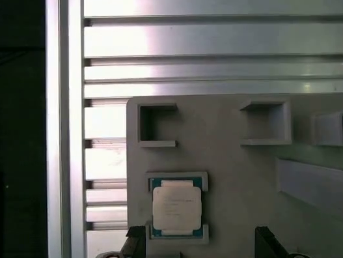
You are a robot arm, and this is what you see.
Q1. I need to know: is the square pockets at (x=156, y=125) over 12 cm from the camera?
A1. yes

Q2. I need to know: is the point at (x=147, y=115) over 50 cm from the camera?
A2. no

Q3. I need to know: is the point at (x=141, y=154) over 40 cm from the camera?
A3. no

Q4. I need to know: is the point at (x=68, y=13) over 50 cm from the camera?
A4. no

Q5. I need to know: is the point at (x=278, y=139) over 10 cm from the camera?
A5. yes

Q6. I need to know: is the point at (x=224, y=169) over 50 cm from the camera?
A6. no

